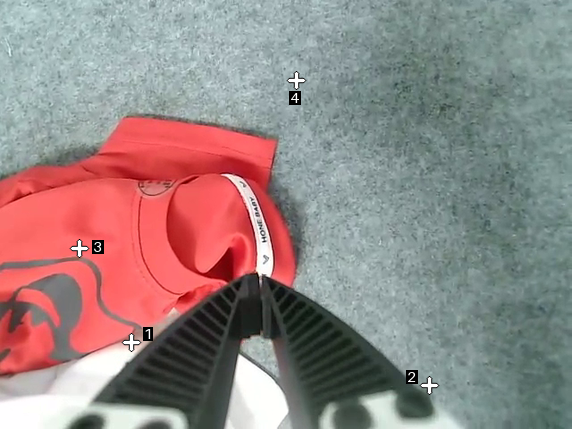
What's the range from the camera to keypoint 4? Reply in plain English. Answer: It's roughly 251 millimeters from the lens.
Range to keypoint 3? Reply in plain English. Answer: It's roughly 219 millimeters from the lens.
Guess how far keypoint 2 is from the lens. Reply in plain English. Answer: About 251 millimeters from the camera.
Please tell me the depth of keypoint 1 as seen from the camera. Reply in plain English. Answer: It's roughly 234 millimeters from the lens.
